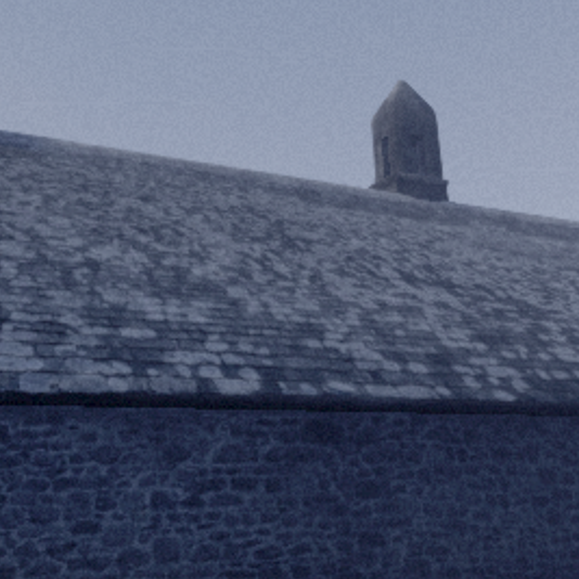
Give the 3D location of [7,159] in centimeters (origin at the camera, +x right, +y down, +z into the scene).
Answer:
(-610, -282, 1426)

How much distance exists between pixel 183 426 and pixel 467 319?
22.7 ft

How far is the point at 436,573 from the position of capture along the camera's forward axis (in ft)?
35.9

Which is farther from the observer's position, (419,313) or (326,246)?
(326,246)

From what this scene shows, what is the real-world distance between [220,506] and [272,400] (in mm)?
1545

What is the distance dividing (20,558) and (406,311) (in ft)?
26.5

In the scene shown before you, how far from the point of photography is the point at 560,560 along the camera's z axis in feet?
39.5

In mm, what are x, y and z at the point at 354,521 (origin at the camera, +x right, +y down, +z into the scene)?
(867, 3219, 10479)

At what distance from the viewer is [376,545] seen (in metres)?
10.6

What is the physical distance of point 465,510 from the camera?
37.4 feet

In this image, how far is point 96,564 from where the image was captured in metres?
8.74

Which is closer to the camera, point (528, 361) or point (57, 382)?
point (57, 382)

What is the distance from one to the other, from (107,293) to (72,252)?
4.26 ft

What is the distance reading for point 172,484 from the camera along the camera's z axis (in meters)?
9.34

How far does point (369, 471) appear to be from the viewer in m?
10.7

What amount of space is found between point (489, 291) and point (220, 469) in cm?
872

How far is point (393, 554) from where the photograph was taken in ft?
35.0

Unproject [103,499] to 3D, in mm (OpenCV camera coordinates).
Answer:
(-2363, 2581, 8894)

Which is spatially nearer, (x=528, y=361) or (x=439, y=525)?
(x=439, y=525)

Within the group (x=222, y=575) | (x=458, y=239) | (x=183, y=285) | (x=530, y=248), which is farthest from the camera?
(x=530, y=248)

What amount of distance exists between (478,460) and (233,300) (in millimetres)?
4642

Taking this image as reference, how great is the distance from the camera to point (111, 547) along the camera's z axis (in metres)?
8.85

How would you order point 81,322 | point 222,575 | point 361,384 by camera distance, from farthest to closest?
point 361,384 → point 81,322 → point 222,575
